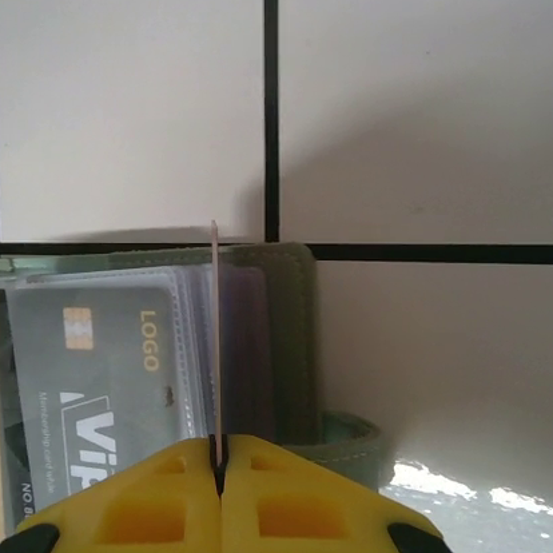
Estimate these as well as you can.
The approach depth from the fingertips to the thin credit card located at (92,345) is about 48 mm.
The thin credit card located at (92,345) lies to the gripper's left.
